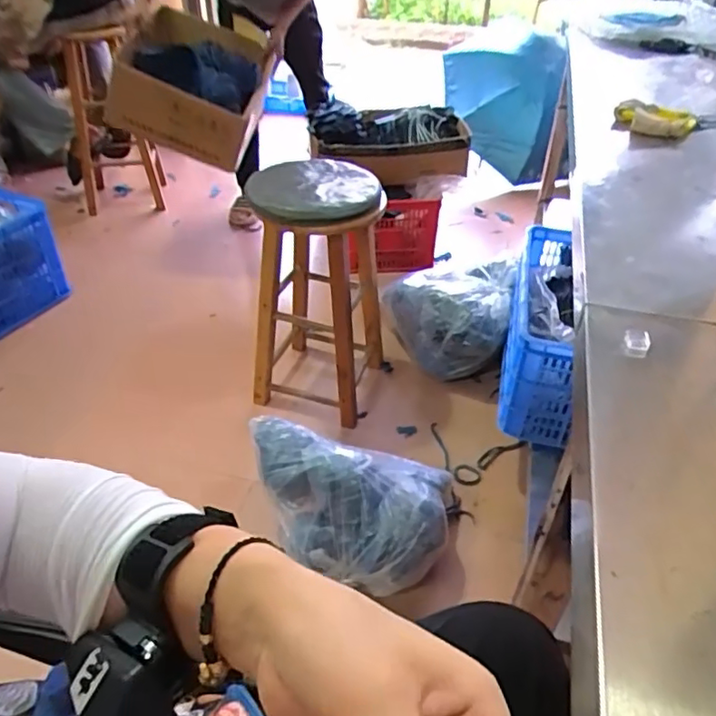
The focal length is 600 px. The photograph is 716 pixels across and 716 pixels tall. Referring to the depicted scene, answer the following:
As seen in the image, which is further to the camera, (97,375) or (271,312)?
(97,375)

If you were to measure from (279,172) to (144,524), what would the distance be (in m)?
1.168

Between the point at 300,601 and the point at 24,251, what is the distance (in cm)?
197.8

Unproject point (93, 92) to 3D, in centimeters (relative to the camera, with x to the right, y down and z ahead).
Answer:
(-105.9, -106.4, 239.1)

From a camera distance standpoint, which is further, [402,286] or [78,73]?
[78,73]

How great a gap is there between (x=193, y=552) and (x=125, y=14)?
7.824 ft

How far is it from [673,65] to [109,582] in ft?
5.639

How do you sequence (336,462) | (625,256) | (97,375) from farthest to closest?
(97,375)
(336,462)
(625,256)

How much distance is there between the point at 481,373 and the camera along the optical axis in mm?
1700

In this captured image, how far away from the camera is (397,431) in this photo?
1.566m

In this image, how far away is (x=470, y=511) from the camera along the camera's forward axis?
4.528 feet

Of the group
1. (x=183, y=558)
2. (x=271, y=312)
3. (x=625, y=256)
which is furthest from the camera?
(x=271, y=312)

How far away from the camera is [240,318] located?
203.4 centimetres

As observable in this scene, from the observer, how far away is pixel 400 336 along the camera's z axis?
1846mm

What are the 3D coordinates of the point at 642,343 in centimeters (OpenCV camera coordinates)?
(23.2, -1.2, 48.9)

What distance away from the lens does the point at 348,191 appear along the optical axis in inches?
50.85

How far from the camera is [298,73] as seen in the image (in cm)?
254.8

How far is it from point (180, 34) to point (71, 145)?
0.850 m

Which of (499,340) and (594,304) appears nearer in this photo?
(594,304)

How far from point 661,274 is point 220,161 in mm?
1486

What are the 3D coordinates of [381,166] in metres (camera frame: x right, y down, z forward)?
(0.082, -0.662, 2.069)

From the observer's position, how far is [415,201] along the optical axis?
206.5cm

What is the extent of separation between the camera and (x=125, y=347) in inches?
81.78
